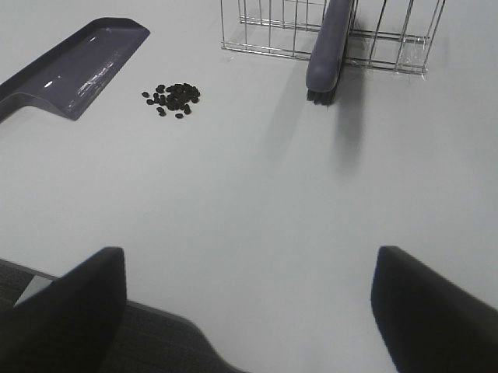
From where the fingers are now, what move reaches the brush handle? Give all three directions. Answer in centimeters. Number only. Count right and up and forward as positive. 7.3, 4.1, 25.5
